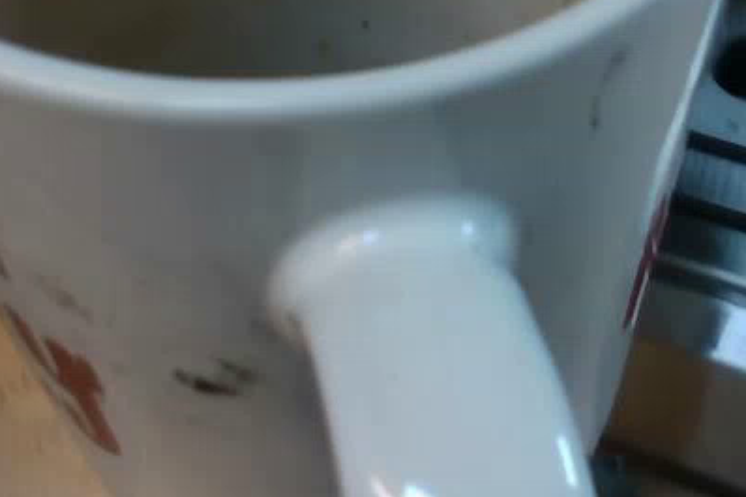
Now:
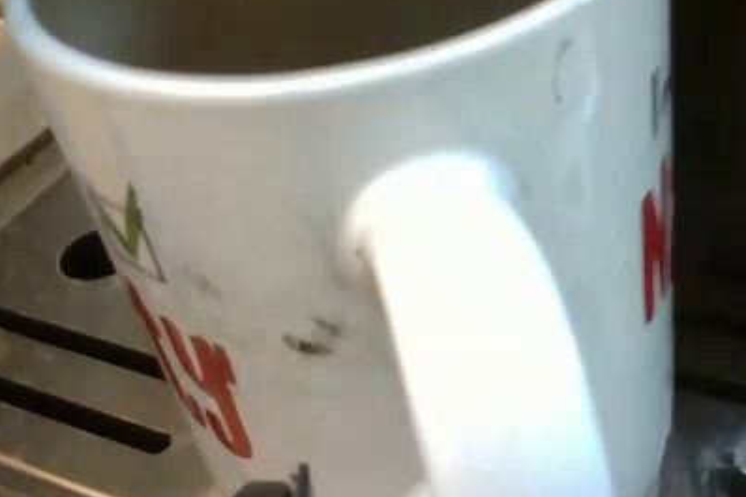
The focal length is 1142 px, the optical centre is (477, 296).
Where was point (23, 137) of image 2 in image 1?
out of view
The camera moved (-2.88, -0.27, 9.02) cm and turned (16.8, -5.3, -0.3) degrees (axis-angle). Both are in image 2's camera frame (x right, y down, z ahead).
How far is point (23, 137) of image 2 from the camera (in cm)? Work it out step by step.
Same point in image 1: out of view, so can't triangulate
Depth by eye ≈ 33.7 cm
